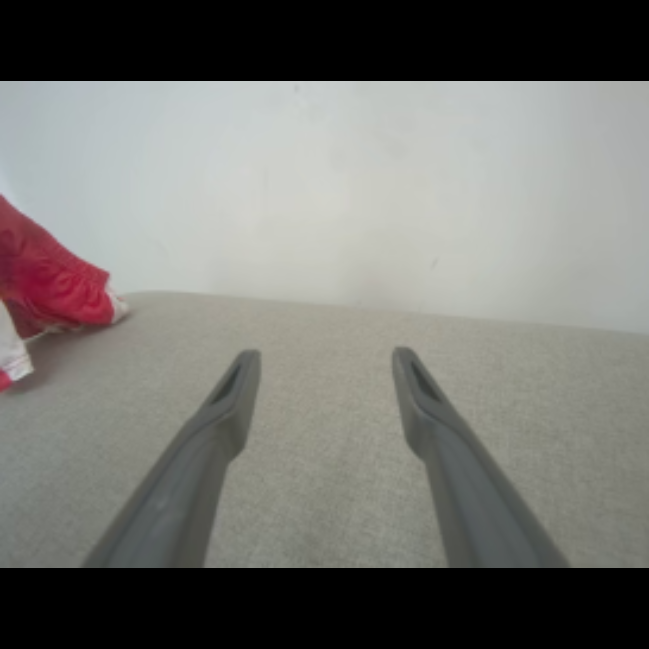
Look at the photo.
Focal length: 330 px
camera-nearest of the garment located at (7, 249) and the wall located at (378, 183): The garment
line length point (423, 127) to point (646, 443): 37.6 cm
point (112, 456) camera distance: 20.2 cm
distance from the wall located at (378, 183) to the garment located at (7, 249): 41.7 cm
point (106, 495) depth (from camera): 17.9 cm
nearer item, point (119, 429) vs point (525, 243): Point (119, 429)
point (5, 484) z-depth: 19.8 cm
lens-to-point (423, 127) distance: 38.5 cm
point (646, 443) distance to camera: 15.9 cm
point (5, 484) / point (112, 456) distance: 7.0 cm
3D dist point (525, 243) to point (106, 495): 46.3 cm
